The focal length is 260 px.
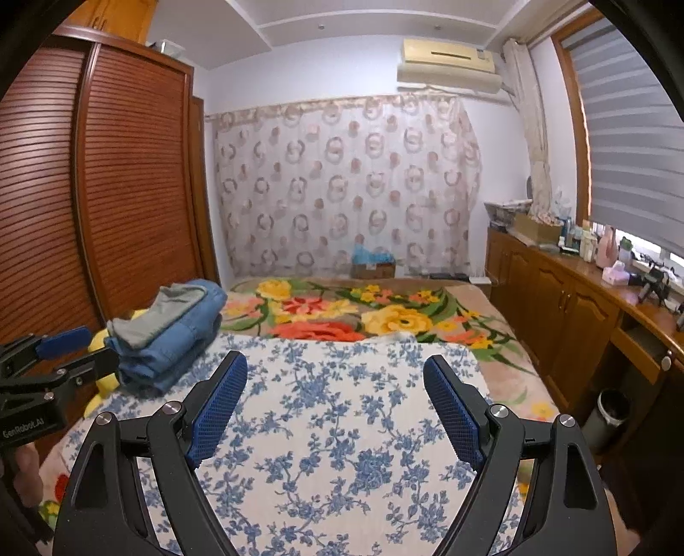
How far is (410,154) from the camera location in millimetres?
1840

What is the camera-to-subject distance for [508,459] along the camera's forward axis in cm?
4.9

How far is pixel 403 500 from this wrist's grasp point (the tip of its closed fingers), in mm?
230

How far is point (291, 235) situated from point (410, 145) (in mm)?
1243

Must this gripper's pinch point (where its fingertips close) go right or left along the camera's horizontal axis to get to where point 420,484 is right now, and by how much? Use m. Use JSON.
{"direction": "right", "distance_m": 0.097}

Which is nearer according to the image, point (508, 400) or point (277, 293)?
point (508, 400)

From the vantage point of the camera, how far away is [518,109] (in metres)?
1.50

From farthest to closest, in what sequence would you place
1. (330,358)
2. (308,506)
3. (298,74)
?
(298,74), (330,358), (308,506)

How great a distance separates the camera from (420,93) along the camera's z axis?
5.323 ft

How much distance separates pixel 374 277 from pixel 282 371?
1.58 metres

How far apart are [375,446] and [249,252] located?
7.354 feet

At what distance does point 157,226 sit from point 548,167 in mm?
2519

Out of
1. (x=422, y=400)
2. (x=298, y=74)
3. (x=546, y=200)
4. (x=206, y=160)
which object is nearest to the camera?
(x=422, y=400)

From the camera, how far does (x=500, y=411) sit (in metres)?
0.07

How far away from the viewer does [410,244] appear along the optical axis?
2.09 m

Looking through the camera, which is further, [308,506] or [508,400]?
[508,400]

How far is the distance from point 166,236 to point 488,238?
2323 mm

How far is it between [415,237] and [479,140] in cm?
103.6

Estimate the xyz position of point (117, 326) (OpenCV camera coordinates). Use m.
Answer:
(-0.420, 0.084, 0.376)

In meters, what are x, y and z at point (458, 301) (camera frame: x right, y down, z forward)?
(0.631, 0.092, 1.246)

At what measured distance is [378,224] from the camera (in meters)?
2.09

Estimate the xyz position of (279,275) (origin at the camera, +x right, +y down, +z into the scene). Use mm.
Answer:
(-501, -70, 2352)

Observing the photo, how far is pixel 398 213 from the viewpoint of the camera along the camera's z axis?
203.3 centimetres

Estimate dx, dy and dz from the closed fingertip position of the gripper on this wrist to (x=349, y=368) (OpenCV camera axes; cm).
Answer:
(2.5, 11.2, 31.6)

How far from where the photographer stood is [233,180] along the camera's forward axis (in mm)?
2086

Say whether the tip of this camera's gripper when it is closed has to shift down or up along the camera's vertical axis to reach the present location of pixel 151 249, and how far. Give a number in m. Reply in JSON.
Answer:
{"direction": "up", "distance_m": 0.190}

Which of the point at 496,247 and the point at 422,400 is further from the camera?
the point at 496,247
